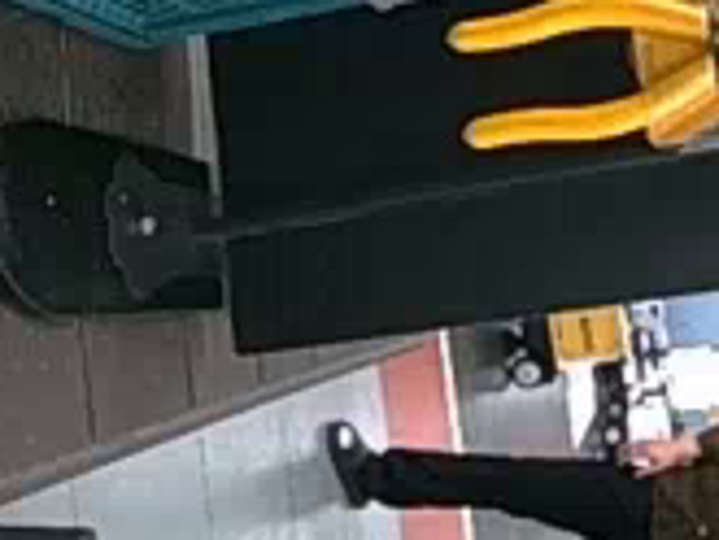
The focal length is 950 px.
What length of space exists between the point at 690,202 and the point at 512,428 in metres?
2.872

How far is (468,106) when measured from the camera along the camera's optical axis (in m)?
0.486

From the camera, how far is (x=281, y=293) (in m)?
0.509

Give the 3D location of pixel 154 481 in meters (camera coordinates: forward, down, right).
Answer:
(1.650, 0.339, -0.317)

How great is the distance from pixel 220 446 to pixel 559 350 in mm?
1673

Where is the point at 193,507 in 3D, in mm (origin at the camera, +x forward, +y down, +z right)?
(1754, 407, -271)

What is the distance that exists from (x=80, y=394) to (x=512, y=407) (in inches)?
117.05

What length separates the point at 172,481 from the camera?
1695mm

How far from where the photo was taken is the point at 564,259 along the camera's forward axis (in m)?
0.457

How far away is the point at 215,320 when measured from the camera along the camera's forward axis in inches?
20.50

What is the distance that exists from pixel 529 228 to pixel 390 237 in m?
0.072

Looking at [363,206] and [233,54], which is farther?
[233,54]

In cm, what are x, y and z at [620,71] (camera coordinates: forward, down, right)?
(45.7, -10.0, 13.2)

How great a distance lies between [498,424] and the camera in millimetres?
3100

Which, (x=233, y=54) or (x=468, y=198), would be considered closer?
(x=468, y=198)

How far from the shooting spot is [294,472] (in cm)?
213.6

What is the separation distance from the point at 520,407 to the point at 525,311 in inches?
116.71

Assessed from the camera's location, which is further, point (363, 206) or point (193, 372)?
point (193, 372)

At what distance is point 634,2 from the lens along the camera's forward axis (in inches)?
13.00

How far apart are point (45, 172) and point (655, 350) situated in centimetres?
320.1

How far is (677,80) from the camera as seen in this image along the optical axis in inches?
12.89
